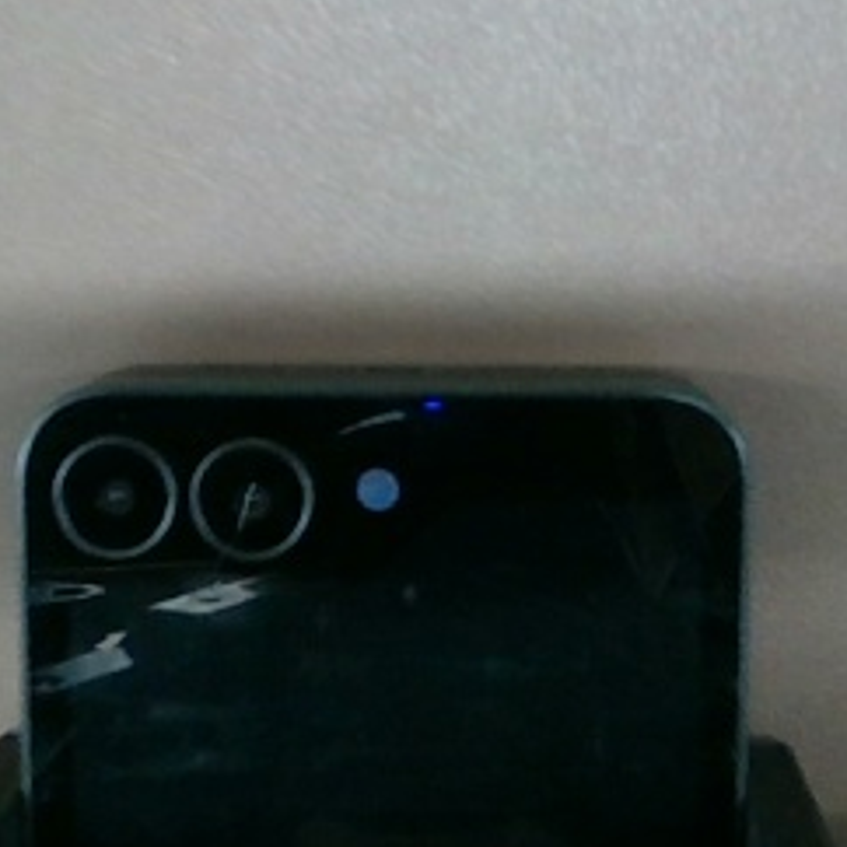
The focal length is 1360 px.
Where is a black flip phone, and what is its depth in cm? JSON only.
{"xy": [386, 638], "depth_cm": 12.6}
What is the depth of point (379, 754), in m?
0.127
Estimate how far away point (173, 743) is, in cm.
12.7
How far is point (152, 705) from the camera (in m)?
0.127
